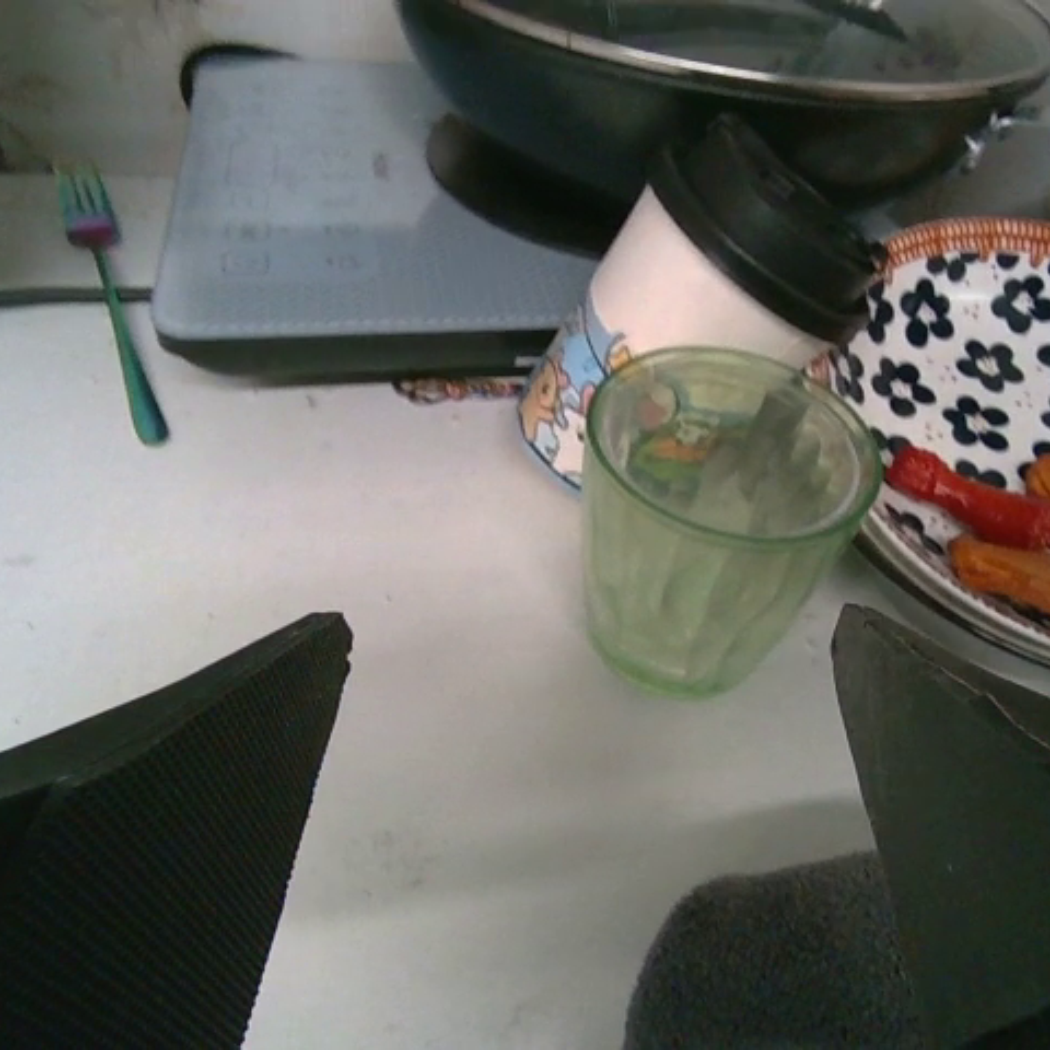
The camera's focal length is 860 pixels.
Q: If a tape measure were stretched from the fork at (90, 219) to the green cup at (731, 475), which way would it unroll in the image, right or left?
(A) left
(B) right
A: (B) right
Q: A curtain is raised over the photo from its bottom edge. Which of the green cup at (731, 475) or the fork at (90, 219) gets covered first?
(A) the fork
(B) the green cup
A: (B) the green cup
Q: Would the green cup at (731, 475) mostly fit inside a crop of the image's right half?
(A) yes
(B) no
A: (A) yes
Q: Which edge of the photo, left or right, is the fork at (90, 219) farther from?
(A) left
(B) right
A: (B) right
